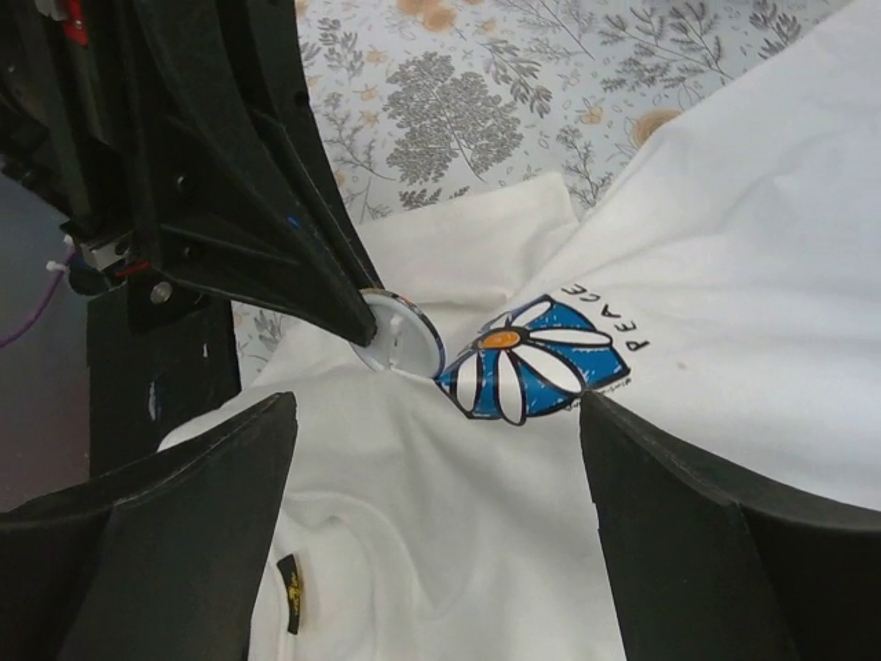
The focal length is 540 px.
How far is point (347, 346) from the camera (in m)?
0.357
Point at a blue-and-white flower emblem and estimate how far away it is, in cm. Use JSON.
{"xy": [537, 357], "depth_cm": 20.5}
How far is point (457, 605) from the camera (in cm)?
27.7
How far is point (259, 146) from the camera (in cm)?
16.1
